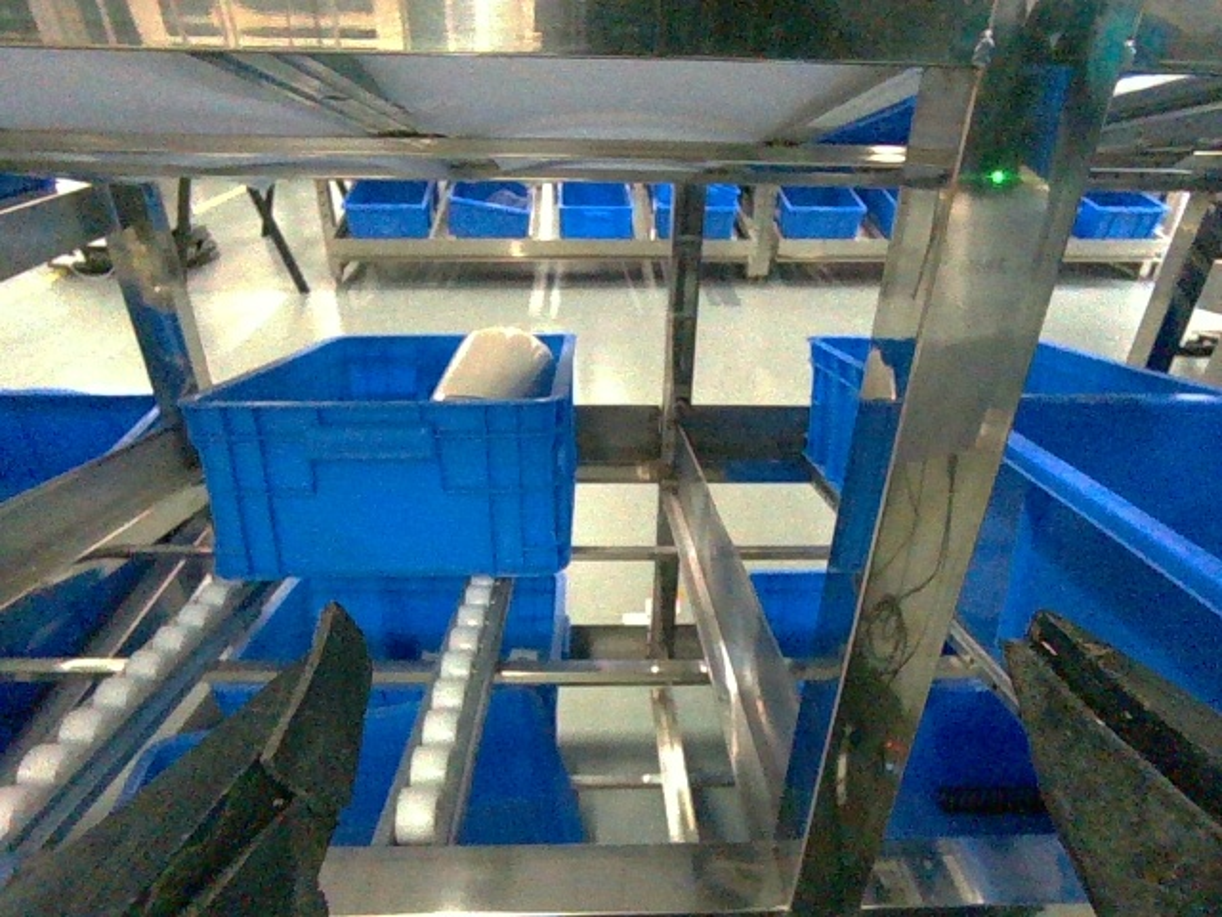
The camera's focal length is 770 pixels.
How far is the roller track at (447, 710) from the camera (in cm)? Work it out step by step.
Actual size ≈ 4.4 cm
Endpoints: (425, 705), (484, 719)
Size in the image = √((484 − 425)² + (719 − 705)²) = 61 px
Distance from the camera = focal length × actual size ÷ size in the image = 770 × 4.4 ÷ 61 = 55.5 cm
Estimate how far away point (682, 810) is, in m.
1.074
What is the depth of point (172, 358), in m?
0.973
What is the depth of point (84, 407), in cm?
112.4
